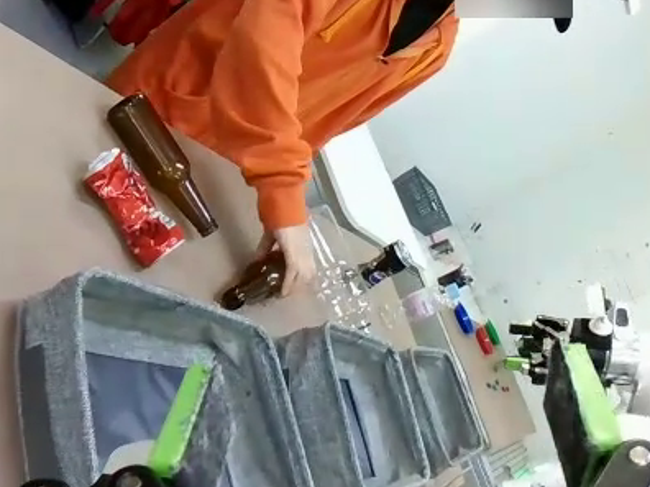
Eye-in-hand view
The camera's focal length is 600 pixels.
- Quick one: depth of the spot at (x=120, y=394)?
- 0.49 m.
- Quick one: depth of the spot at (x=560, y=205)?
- 3.40 m.
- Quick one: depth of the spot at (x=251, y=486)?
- 0.57 m.
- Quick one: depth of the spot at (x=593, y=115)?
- 3.11 m.
